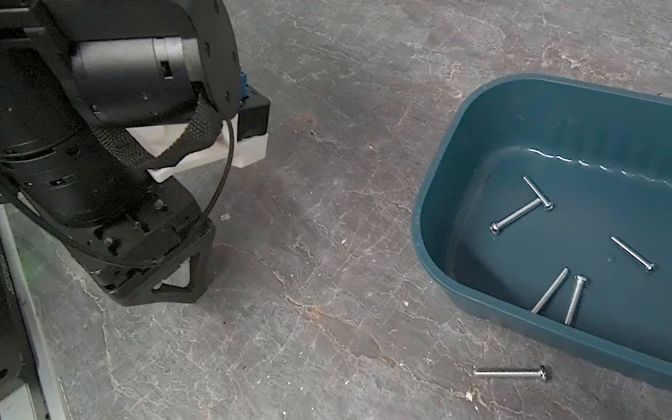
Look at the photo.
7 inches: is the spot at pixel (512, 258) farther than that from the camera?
yes
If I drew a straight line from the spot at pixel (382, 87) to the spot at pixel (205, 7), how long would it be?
239 millimeters
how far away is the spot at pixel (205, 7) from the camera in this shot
230 millimeters
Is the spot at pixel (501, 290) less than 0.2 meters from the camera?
no
